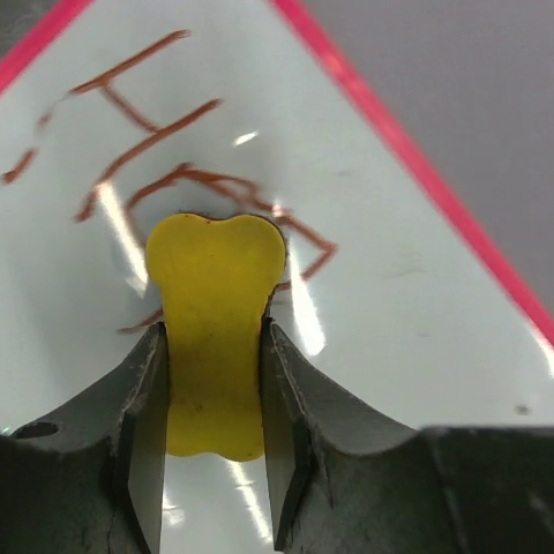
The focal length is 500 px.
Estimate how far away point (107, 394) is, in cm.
9.1
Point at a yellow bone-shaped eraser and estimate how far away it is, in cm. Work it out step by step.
Pixel: (216, 260)
Opposite edges: (197, 452), (219, 220)
Size in the image = √((219 − 197)² + (452 − 220)²) = 233 px
Actual size ≈ 6.5 cm
Depth = focal length × actual size / size in the image = 500 × 6.5 / 233 = 13.9 cm
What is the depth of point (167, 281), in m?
0.137
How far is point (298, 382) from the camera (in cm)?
9.9
